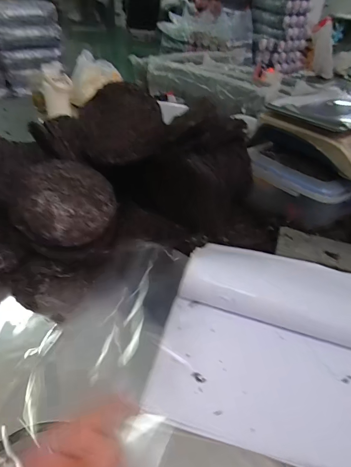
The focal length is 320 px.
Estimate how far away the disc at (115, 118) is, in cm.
76.0
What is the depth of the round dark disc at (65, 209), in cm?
70.8
